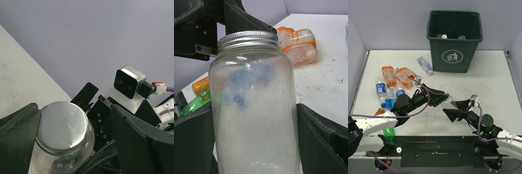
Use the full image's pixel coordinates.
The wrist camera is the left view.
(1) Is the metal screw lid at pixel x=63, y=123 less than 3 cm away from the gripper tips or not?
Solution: Yes
